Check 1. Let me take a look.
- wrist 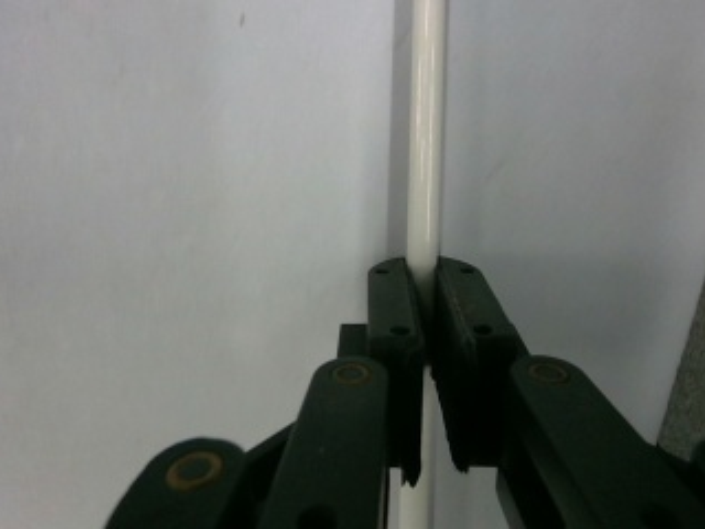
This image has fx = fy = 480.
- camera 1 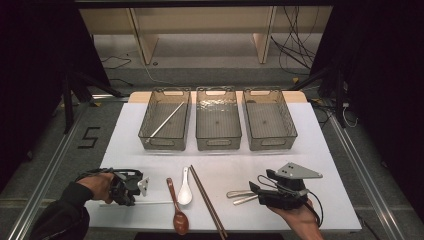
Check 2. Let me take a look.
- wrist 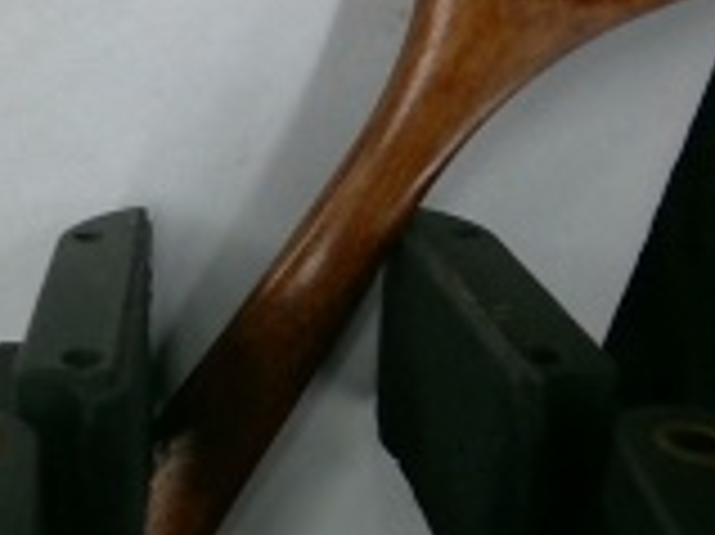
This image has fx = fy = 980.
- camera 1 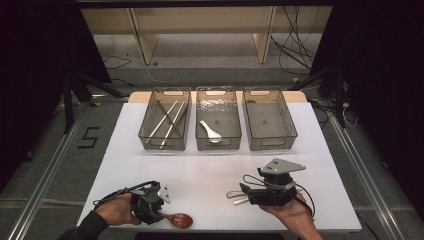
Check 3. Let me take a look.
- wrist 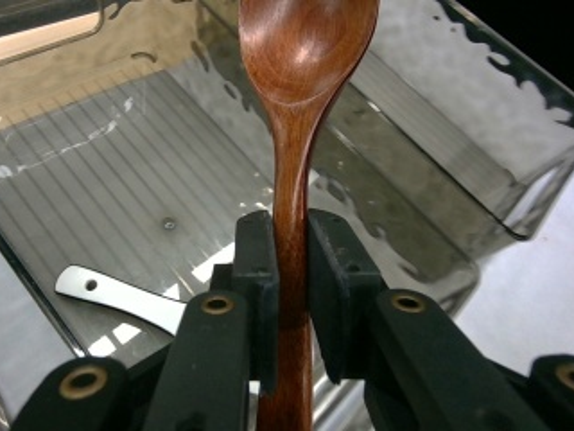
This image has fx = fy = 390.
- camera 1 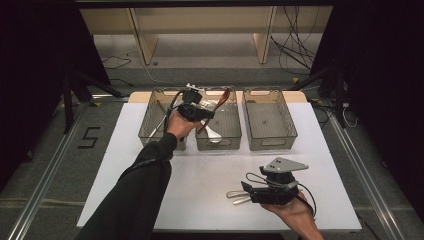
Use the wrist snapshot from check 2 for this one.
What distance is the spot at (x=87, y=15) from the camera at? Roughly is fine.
10 centimetres
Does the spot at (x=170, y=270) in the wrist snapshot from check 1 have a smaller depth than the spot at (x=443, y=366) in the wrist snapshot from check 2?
no
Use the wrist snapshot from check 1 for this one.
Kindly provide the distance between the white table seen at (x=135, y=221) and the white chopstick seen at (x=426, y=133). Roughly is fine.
6 centimetres
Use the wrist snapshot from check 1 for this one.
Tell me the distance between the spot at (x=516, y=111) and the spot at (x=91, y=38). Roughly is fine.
8 centimetres
